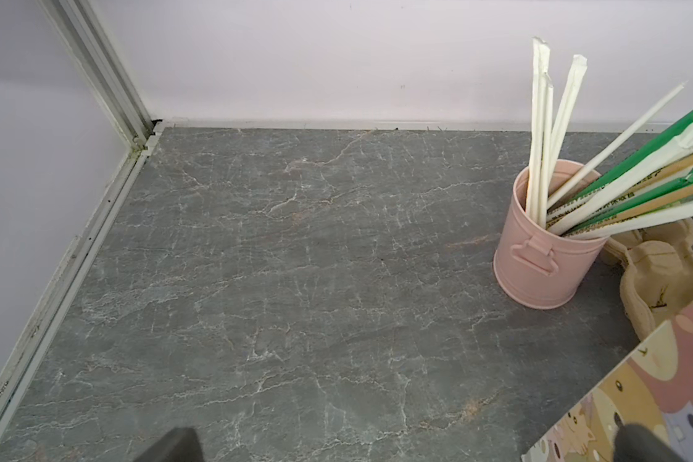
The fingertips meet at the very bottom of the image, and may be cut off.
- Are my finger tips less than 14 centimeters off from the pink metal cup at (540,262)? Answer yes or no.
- no
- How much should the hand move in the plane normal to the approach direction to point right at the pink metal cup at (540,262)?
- 13.6 centimeters to the right and 11.9 centimeters down
